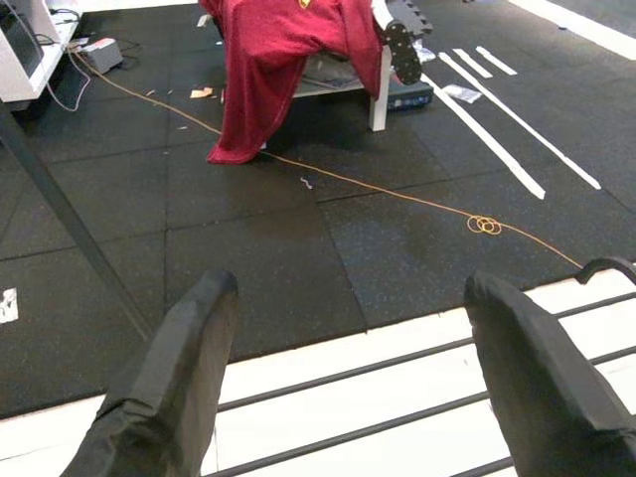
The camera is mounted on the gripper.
Q1. Which is nearer in depth, the spot at pixel 454,245 or the spot at pixel 207,324?
A1. The spot at pixel 207,324

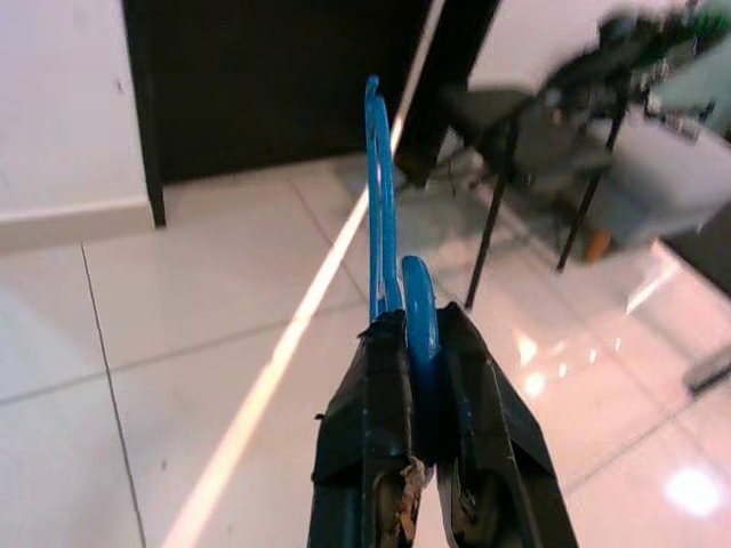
Q2. Which is nearer in depth, the spot at pixel 604,352 or the spot at pixel 82,277?
A2. The spot at pixel 82,277

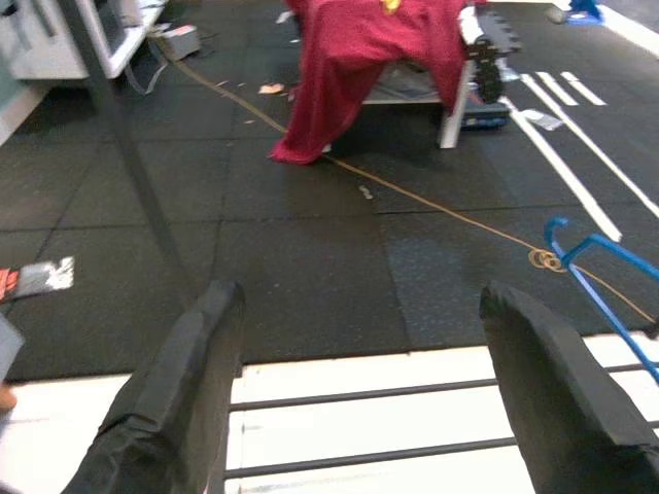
Q3. Which is nearer in depth, the spot at pixel 575,154 or the spot at pixel 417,48?
A3. The spot at pixel 417,48

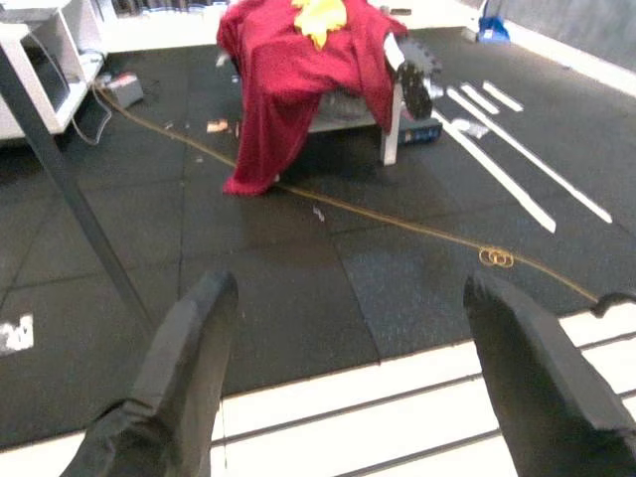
Q4. Which is nearer in depth, the spot at pixel 350,415 or the spot at pixel 520,253?
A4. The spot at pixel 350,415

